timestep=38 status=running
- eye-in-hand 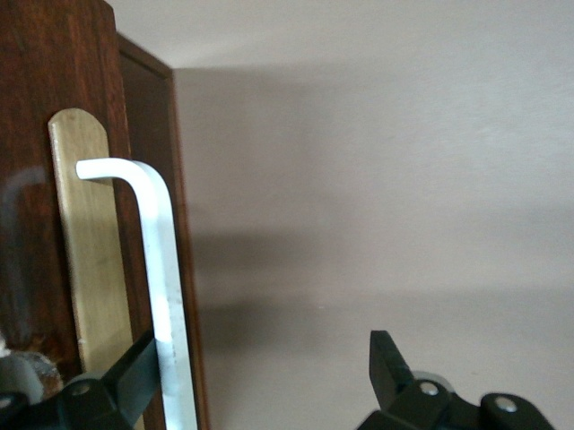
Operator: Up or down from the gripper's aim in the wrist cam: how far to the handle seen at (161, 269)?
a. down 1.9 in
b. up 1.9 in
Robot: b
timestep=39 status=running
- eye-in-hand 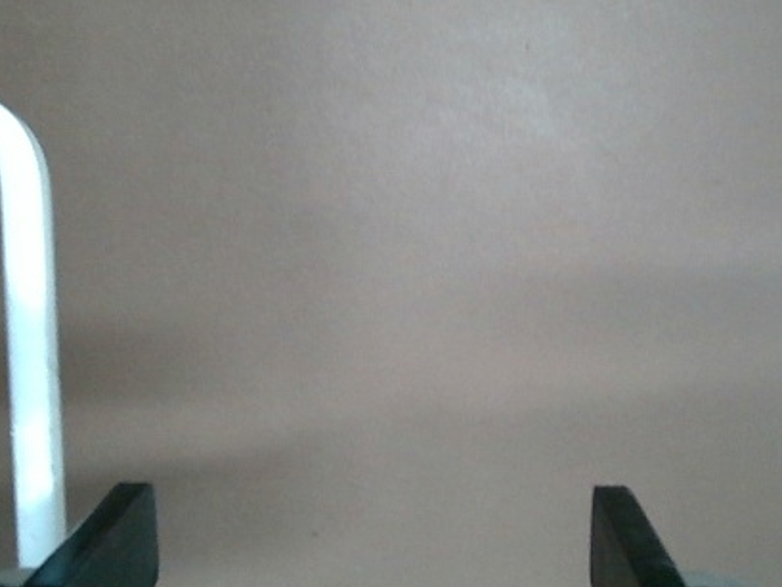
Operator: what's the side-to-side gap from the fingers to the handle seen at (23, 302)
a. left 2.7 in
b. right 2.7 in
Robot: a
